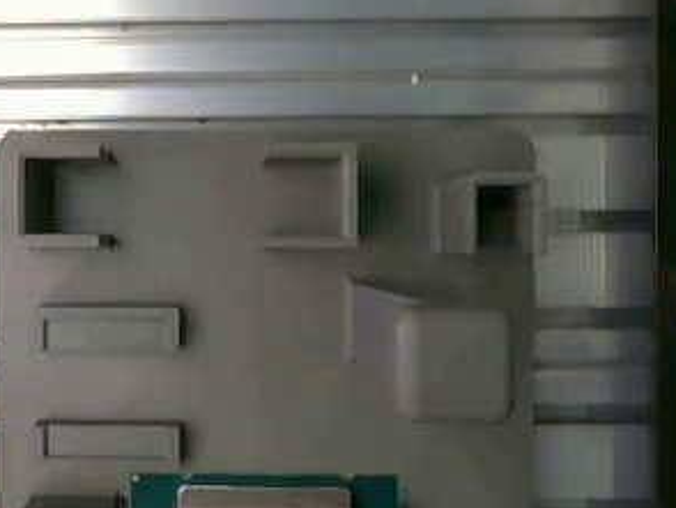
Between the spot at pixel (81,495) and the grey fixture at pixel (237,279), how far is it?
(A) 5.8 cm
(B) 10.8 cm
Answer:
B
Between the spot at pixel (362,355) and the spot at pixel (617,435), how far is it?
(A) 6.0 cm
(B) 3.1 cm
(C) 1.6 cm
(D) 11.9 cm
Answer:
D
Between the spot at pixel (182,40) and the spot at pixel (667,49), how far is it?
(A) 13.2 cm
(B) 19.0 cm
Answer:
B
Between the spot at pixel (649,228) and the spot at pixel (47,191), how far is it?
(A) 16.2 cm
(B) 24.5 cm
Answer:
B
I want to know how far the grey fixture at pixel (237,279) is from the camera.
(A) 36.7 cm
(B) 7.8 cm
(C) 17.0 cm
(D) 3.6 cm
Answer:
A
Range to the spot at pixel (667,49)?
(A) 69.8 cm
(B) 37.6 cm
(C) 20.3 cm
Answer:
B
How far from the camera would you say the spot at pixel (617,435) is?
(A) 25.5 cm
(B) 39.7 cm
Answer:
B
